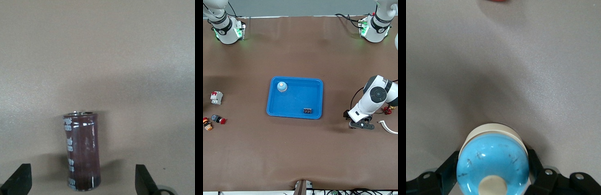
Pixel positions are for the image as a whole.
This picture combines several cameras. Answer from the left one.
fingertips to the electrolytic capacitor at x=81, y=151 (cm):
3.8
